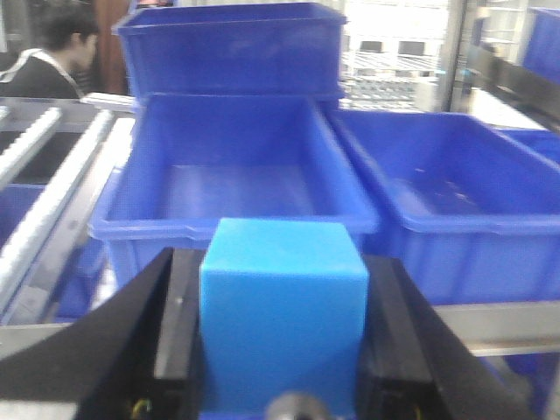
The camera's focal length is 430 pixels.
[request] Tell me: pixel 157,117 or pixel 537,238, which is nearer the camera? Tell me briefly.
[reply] Depth-wise, of pixel 157,117 and pixel 537,238, the nearer is pixel 537,238.
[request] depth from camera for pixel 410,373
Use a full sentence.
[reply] The estimated depth of pixel 410,373 from the camera is 7.7 cm.
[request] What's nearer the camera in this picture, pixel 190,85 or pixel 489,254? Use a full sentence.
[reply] Looking at pixel 190,85 and pixel 489,254, the camera sits closer to pixel 489,254.
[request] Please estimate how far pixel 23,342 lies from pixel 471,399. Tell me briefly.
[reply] Pixel 23,342 and pixel 471,399 sit about 59.8 cm from each other.
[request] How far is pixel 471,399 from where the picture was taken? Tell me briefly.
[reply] From the lens, pixel 471,399 is about 6.8 cm away.
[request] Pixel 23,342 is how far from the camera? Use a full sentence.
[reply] The distance from the camera to pixel 23,342 comes out to 53.7 cm.
